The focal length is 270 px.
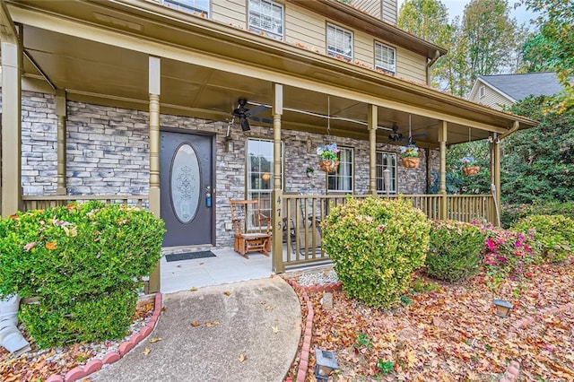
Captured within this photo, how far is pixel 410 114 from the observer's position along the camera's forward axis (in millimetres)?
5297

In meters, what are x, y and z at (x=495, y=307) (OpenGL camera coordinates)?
(2.43, -1.35, -3.18)

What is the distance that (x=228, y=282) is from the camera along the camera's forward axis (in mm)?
3277

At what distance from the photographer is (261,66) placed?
11.3 ft

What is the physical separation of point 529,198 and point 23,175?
11508 mm

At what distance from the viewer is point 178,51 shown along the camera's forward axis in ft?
9.74

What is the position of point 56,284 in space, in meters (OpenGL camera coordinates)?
(-1.57, -0.64, -1.87)

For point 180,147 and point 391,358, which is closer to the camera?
point 391,358

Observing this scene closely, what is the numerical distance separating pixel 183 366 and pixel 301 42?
583cm

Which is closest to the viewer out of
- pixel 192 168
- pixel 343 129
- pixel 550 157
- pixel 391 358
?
pixel 391 358

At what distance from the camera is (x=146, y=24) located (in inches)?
104

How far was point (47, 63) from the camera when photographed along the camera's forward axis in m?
3.11

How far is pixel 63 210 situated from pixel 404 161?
208 inches

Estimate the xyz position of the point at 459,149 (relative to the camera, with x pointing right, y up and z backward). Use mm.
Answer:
(7767, 1876, -12297)

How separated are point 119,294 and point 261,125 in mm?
4099

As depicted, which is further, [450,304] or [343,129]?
[343,129]

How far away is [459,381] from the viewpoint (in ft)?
6.89

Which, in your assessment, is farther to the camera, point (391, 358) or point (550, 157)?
point (550, 157)

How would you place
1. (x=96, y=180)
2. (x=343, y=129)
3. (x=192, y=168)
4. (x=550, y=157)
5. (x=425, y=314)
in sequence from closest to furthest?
(x=425, y=314) < (x=96, y=180) < (x=192, y=168) < (x=343, y=129) < (x=550, y=157)

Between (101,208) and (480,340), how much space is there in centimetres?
372

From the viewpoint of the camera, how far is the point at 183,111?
471 cm

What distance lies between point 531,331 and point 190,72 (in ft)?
15.7

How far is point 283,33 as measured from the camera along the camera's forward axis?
5461mm
